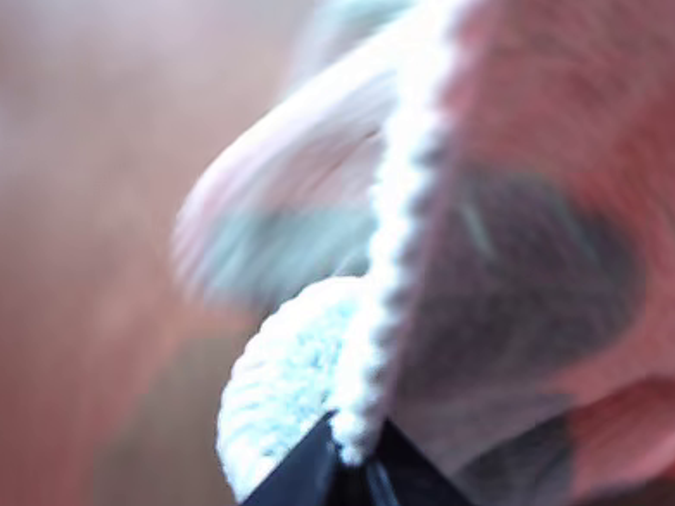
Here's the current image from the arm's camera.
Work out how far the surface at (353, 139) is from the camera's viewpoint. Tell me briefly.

That's 213 mm.

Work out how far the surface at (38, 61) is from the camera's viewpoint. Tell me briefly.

That's 281 mm.

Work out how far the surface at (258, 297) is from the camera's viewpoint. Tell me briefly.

That's 234 mm.

